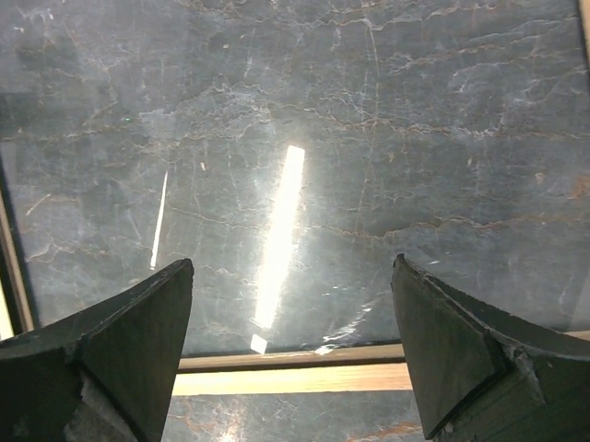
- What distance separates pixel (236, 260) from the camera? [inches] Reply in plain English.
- The depth at pixel (236, 260) is 10.1 inches.
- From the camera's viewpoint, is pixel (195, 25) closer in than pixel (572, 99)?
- no
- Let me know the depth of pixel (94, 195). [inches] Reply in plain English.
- From the look of it, pixel (94, 195) is 11.5 inches from the camera.
